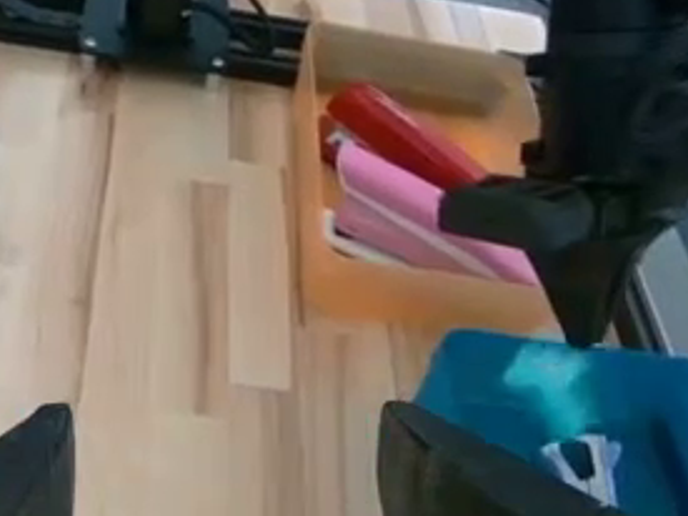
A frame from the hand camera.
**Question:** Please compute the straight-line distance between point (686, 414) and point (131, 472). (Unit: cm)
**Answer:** 35.9 centimetres

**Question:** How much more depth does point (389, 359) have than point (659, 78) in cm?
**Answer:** 18.8 centimetres

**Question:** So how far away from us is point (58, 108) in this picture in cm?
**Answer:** 62.3 centimetres

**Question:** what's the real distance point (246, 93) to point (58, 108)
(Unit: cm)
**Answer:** 16.4 centimetres

